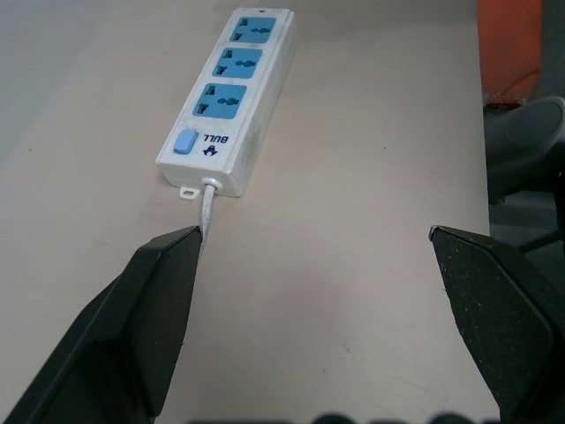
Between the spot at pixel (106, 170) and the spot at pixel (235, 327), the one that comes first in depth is the spot at pixel (235, 327).
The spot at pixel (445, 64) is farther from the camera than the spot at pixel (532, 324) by 8.7 inches.
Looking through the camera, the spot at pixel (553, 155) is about 14.8 inches away.
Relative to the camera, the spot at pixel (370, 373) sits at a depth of 7.3 inches.
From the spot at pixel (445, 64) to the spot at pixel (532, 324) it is 10.8 inches.
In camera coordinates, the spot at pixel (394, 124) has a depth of 10.2 inches.
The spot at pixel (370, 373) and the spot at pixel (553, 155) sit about 13.7 inches from each other.
